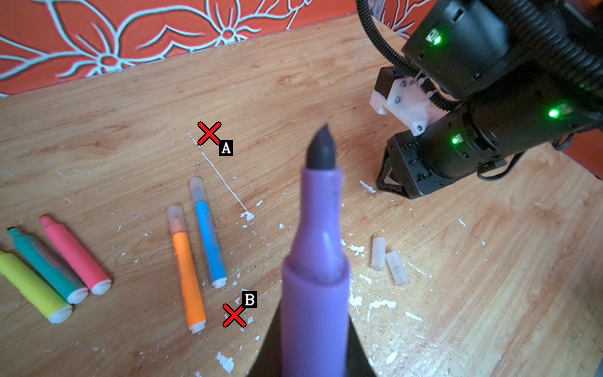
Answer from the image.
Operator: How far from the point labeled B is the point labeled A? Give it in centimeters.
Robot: 24.5
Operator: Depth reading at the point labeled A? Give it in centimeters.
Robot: 33.6
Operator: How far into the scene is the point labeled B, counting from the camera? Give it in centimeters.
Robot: 22.1
